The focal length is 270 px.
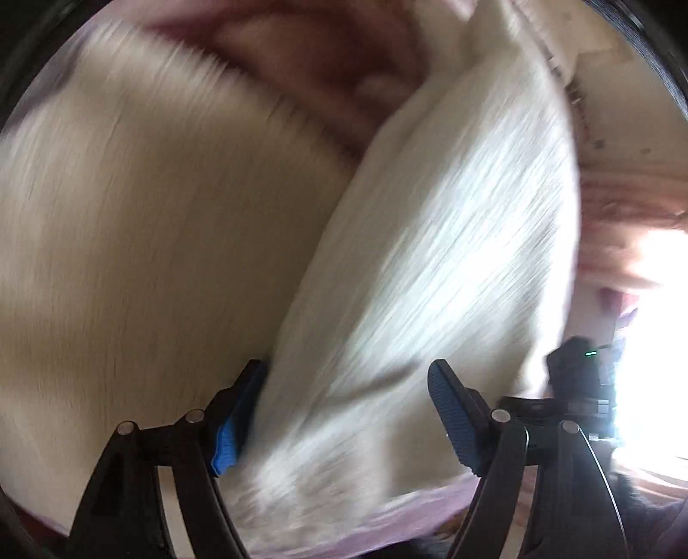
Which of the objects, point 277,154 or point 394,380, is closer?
point 277,154

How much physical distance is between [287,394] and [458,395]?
0.065 m

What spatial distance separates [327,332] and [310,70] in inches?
4.35

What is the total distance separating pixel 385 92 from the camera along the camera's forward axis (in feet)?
0.345

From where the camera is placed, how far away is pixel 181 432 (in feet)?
0.205

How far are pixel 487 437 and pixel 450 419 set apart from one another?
0.075 feet

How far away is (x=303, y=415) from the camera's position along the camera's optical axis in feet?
0.303

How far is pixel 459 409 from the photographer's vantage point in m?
0.082

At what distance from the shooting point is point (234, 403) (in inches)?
3.16

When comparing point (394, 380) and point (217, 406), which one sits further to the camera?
point (394, 380)

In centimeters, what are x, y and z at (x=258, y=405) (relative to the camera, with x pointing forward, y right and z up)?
(9.6, -3.5, -4.5)

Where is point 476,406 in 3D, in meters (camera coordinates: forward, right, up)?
(0.080, 0.047, -0.040)

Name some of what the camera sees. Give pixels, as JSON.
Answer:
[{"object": "dark-rose floral blanket", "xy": [327, 56]}]

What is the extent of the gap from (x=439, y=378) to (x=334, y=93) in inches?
5.20

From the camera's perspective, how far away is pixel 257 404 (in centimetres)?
9.6

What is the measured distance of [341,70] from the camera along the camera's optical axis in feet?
0.292

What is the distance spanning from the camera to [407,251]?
87 millimetres
